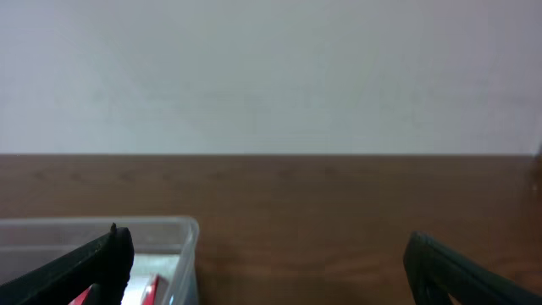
Q1. Looking at this frame, how far are the fingertips from the container at pixel x=38, y=240 in mm? Tell me briefly.
A1. The container at pixel x=38, y=240 sits 340 mm from the gripper's fingertips.

